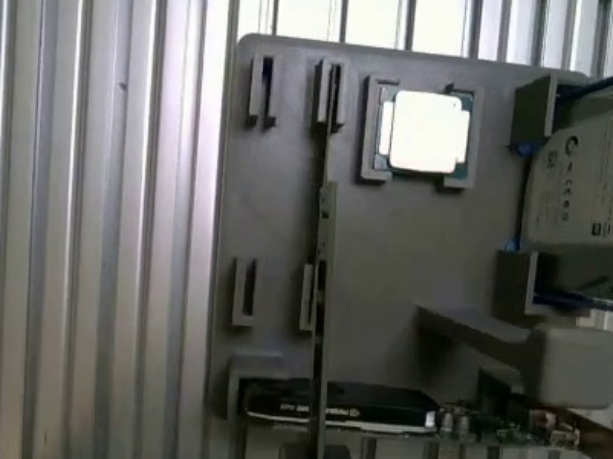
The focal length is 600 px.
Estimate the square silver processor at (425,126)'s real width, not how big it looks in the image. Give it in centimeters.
about 5.1 centimeters
